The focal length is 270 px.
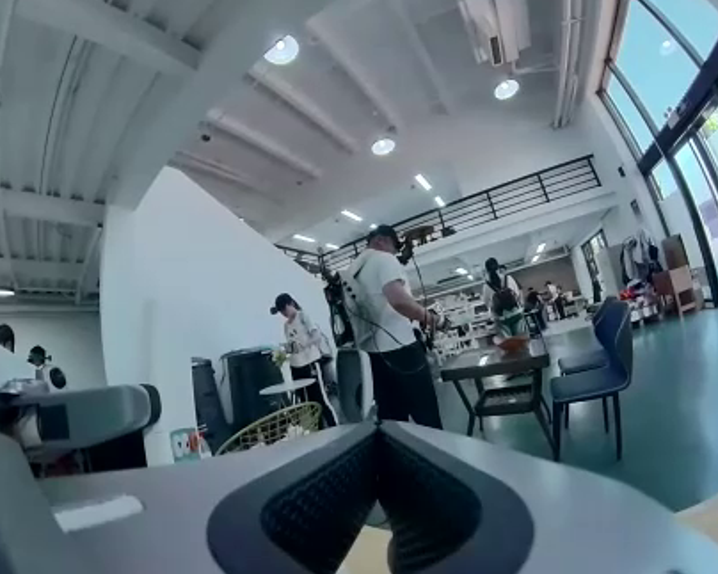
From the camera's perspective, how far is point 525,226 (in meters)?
5.001

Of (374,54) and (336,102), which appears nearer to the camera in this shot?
(374,54)

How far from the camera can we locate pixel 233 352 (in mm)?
2881

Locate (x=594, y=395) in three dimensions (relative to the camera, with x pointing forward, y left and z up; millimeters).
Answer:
(961, -1120, -526)

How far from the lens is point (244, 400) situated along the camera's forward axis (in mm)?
2680

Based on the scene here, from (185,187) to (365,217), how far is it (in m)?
4.865

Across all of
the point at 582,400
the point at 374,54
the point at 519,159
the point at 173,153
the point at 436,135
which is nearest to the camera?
the point at 582,400

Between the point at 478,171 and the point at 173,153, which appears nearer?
the point at 173,153

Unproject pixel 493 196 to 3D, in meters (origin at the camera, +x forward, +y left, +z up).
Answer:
(5.408, -2.959, 2.051)

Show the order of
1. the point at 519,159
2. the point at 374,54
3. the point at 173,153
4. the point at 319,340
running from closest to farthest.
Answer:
the point at 173,153, the point at 319,340, the point at 374,54, the point at 519,159

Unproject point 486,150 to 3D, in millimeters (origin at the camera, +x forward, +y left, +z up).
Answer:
(5434, -2877, 3199)

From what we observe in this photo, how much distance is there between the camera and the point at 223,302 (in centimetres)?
325.0

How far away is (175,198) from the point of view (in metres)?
3.049

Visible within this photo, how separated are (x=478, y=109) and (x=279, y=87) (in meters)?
4.480

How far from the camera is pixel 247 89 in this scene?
468.4 centimetres

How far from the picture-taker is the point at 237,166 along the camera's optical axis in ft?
21.840

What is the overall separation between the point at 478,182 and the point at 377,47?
3562mm

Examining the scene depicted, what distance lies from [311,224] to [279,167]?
1.859 m

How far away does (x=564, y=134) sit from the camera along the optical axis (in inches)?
177.80

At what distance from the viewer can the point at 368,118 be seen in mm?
5942

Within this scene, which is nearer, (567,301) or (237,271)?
(237,271)

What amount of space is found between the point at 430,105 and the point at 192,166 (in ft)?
19.731

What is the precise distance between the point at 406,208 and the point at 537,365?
6.125 m
